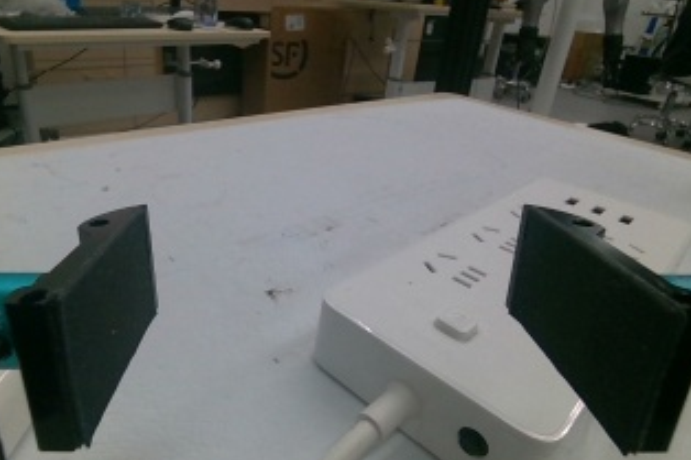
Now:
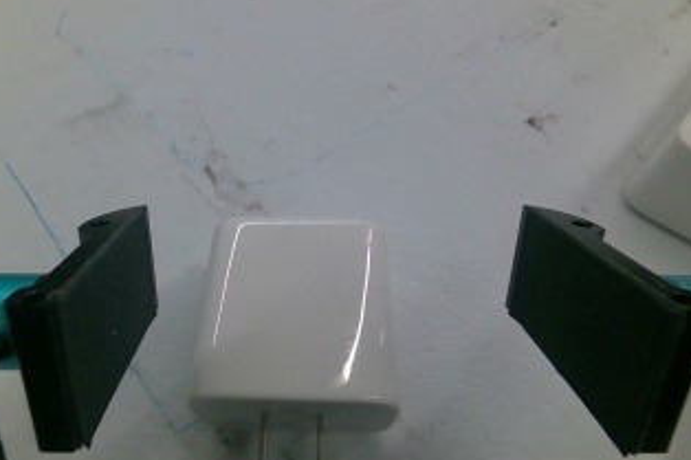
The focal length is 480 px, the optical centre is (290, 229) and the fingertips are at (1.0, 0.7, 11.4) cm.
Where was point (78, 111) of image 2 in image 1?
out of view
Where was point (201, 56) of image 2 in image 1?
[33, 223]
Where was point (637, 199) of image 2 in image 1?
[315, 353]
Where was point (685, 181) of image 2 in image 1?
[337, 338]
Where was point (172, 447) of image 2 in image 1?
out of view
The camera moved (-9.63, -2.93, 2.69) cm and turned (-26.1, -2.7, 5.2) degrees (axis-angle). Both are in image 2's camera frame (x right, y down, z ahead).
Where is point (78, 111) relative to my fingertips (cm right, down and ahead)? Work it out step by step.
In image 1: out of view, so can't triangulate
Depth ≈ 20.0 cm
Right of the camera = (x − centre x) × depth ÷ focal length = (78 − 290) × 20.0 ÷ 480 = -8.8 cm
Down from the camera = (y − centre y) × depth ÷ focal length = (111 − 229) × 20.0 ÷ 480 = -4.9 cm
From the fingertips = (right, down, depth) − fingertips = (-8.8, -4.9, 20.0) − (1.0, 0.7, 11.4) = (-9.8, -5.6, 8.6) cm
Is that point where the fingertips would close? no
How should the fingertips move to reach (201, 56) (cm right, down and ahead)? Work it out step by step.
In image 1: (33, 223)
Lens distortion: small
Without the rotation = (33, 223) rotated by (26.1, 2.7, -5.2) degrees = (26, 16)
Disparity in x = 26 − 201 = -175 px
Pixels from centre = 26 − 290 = -264 px
Depth = (focal length × move right − pixels from centre × move ahead) ÷ disparity = (480 × (-9.63) − (-264) × 2.69) ÷ (-175) = (-4622.4 − (-710.16)) ÷ (-175) = -3912.24 ÷ (-175) = 22.4 cm
Right of the camera = (x − centre x) × depth ÷ focal length = (201 − 290) × 22.4 ÷ 480 = -4.2 cm
Down from the camera = (y − centre y) × depth ÷ focal length = (56 − 229) × 22.4 ÷ 480 = -8.1 cm
From the fingertips = (right, down, depth) − fingertips = (-4.2, -8.1, 22.4) − (1.0, 0.7, 11.4) = (-5.2, -8.8, 11.0) cm
Is that point where the fingertips would close? no
